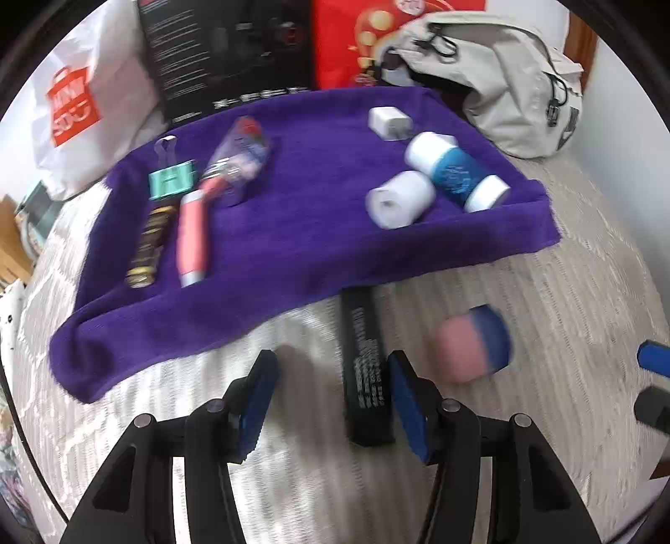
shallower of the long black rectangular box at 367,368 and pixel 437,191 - The long black rectangular box at 367,368.
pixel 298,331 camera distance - 0.132 m.
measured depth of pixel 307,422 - 0.110 m.
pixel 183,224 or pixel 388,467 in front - Pixel 388,467.
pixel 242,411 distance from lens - 0.075 m.
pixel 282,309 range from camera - 0.126 m.
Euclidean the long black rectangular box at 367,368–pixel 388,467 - 0.052 m.
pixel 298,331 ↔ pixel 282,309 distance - 0.015 m.
